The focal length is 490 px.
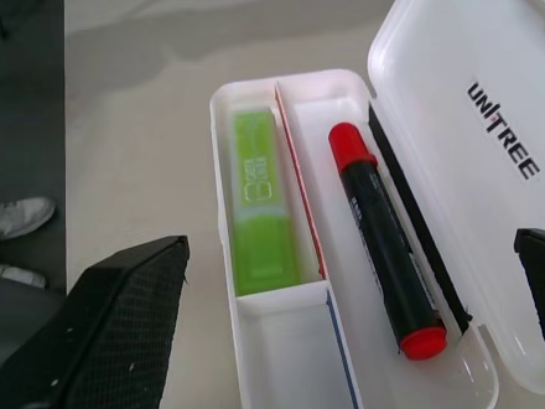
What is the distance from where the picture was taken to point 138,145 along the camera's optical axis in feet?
0.93

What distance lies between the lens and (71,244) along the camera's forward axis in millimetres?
237

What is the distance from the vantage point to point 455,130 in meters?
0.21

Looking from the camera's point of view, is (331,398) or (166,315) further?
(331,398)

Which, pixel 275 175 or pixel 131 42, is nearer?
pixel 275 175

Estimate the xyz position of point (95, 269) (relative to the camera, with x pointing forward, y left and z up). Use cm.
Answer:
(7.9, 2.8, -1.0)

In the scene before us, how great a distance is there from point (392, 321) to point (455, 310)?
26mm

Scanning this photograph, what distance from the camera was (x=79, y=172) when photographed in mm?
272

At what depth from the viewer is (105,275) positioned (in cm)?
7.7

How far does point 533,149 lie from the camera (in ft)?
0.54

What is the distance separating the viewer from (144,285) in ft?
0.27

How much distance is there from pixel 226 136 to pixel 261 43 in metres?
0.10

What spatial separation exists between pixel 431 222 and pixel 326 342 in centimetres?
7.2

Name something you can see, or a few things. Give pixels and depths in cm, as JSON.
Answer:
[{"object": "lime-green marker", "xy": [257, 198], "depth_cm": 22.6}, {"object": "red marker", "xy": [384, 239], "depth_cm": 20.0}]

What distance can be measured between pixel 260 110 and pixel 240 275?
101 mm

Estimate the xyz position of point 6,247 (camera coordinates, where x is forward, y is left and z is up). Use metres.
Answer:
(1.157, 0.599, -0.097)

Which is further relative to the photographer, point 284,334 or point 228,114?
point 228,114

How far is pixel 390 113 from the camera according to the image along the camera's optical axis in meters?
0.25
